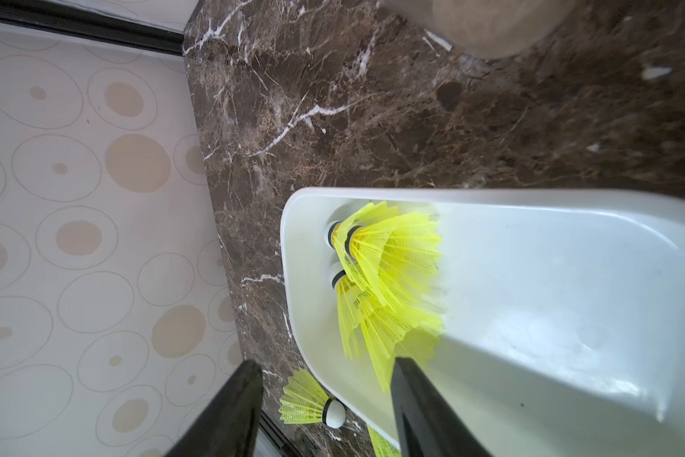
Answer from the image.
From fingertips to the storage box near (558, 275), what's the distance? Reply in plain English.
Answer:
The distance separating the storage box near (558, 275) from the fingertips is 14.0cm.
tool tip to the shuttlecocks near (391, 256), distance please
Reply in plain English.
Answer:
The distance separating the shuttlecocks near (391, 256) from the fingertips is 12.0cm.
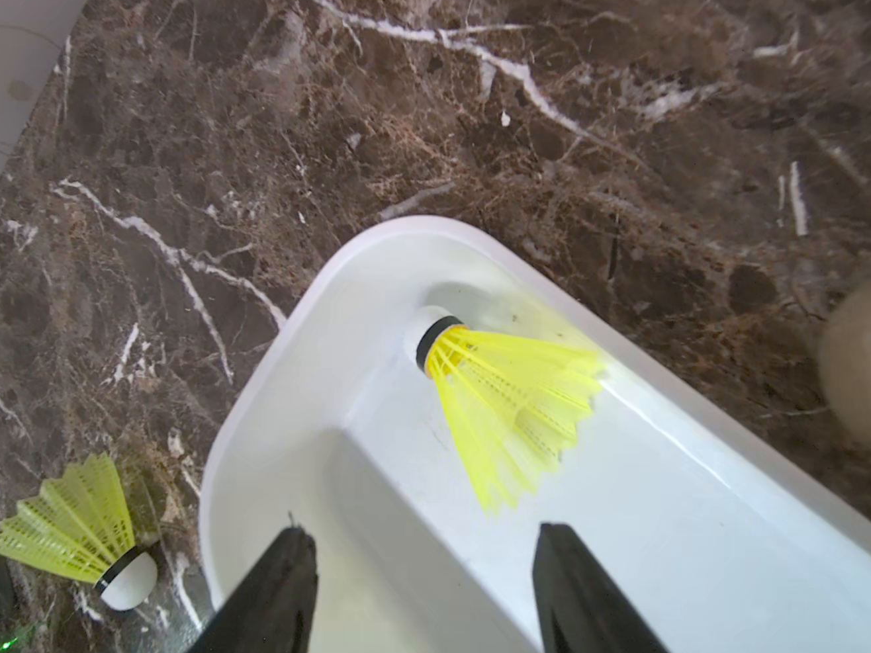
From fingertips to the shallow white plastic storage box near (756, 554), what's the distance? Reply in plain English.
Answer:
The distance separating the shallow white plastic storage box near (756, 554) from the fingertips is 13.7cm.
